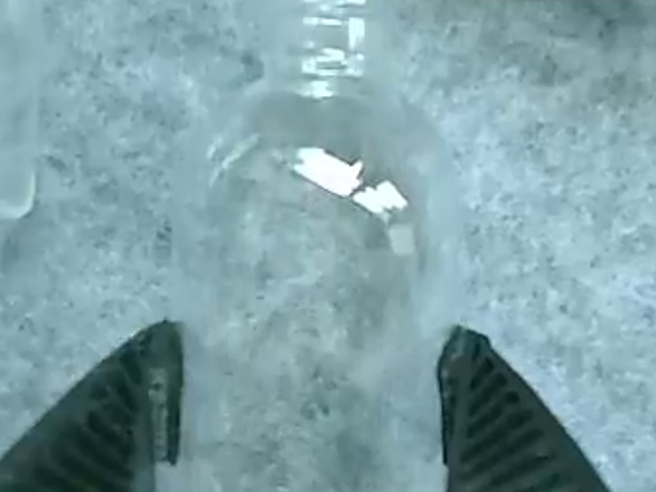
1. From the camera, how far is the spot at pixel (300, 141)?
122 mm
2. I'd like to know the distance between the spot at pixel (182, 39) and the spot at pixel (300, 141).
23 mm
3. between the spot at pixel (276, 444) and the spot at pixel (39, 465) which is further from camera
the spot at pixel (276, 444)
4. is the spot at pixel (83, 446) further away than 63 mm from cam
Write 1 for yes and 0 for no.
1
